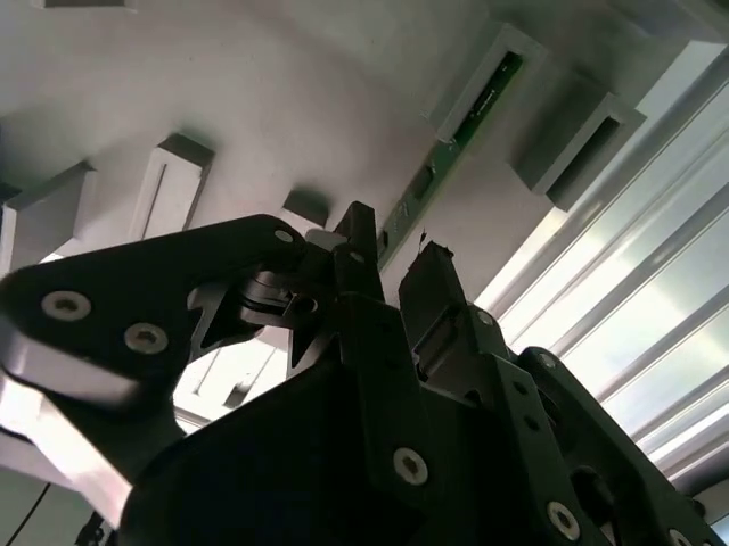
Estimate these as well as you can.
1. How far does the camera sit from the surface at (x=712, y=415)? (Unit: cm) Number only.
23.6
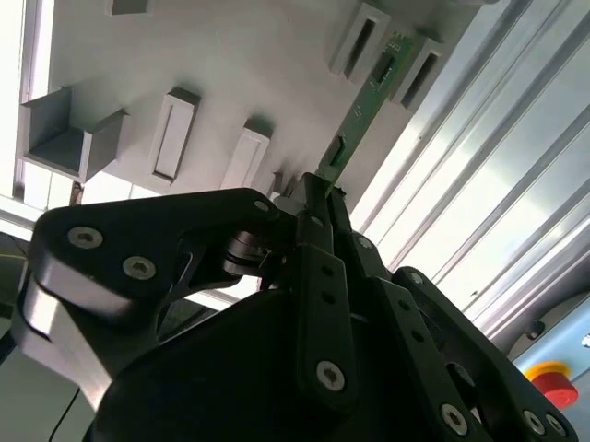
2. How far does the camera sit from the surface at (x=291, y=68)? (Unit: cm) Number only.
20.7
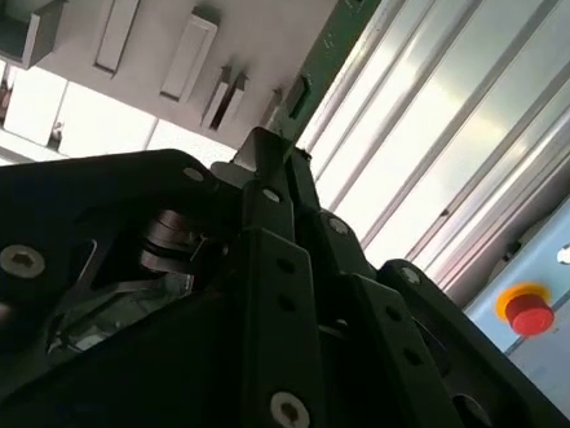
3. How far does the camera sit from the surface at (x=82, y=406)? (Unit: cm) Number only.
5.9
